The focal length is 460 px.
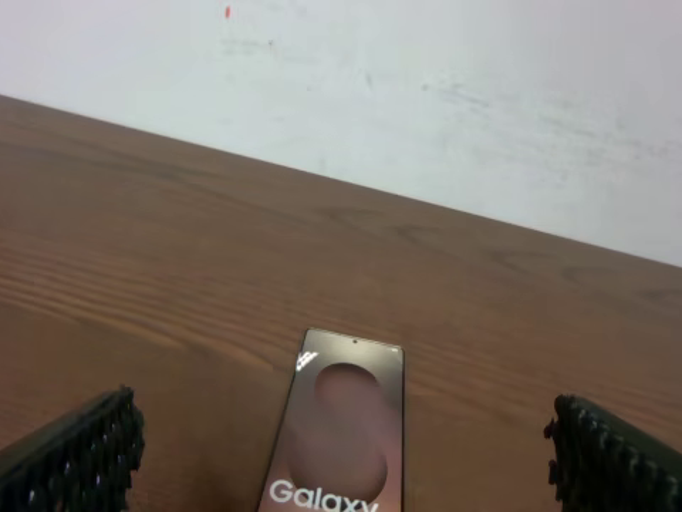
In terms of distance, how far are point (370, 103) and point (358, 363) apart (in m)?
0.349

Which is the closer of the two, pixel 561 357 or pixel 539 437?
pixel 539 437

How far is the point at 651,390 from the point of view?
1.267ft

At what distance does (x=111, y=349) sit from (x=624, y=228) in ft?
2.060

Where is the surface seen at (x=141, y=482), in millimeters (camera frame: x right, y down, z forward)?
(-102, 116, 238)

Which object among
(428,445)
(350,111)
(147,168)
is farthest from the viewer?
(350,111)

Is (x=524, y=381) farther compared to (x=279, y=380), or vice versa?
(x=524, y=381)

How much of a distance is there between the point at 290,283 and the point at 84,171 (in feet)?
0.872

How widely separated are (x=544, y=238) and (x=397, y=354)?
365 millimetres

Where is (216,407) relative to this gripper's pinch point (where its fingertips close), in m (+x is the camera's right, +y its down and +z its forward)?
(-0.078, 0.059, 0.190)

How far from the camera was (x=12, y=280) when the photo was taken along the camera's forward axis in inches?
13.23

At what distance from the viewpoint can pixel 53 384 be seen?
0.274 meters

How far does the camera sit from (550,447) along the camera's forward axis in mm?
312

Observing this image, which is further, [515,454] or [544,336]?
[544,336]

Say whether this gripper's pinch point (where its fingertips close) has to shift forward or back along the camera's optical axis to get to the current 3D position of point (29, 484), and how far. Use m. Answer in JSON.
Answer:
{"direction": "back", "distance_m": 0.030}

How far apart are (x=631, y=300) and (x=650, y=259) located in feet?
0.540

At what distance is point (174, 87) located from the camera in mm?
569

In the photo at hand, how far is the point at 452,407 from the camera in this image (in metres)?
0.325

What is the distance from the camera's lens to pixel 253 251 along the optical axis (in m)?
0.433

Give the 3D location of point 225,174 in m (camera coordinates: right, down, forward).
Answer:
(-0.137, -0.097, 0.552)

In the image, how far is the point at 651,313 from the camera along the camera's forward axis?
50.1cm

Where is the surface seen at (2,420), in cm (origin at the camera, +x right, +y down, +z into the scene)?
(-18.1, 8.8, 25.0)

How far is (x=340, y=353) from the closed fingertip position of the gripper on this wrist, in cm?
24.0

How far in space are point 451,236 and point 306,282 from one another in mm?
215

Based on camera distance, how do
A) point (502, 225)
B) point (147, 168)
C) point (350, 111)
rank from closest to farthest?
point (147, 168)
point (350, 111)
point (502, 225)

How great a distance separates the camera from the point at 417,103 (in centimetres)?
55.3

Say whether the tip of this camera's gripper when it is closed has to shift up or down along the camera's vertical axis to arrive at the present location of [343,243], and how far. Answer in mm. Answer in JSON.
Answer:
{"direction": "up", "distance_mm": 46}
